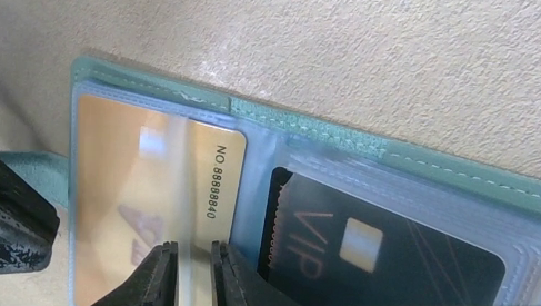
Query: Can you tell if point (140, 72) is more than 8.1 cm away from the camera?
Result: yes
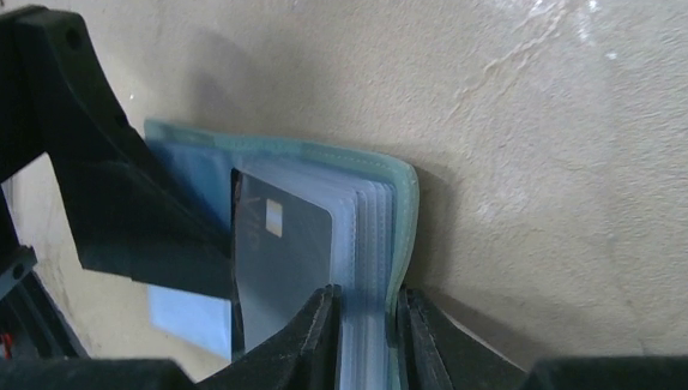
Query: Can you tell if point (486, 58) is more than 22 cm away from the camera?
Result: no
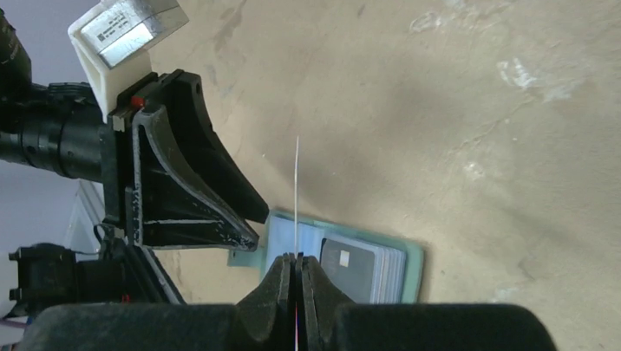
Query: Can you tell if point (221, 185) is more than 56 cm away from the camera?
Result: no
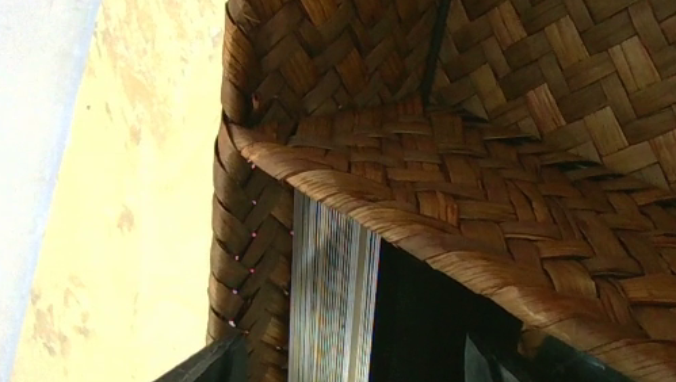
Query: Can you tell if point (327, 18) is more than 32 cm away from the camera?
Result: no
